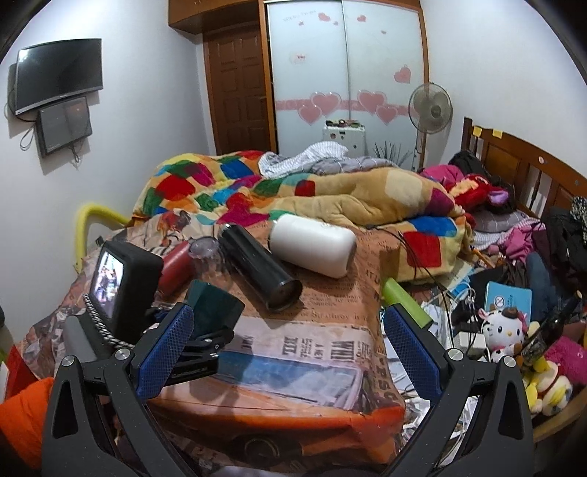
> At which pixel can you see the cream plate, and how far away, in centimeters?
Cream plate not visible
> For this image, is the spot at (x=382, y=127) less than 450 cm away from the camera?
Yep
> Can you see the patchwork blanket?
Yep
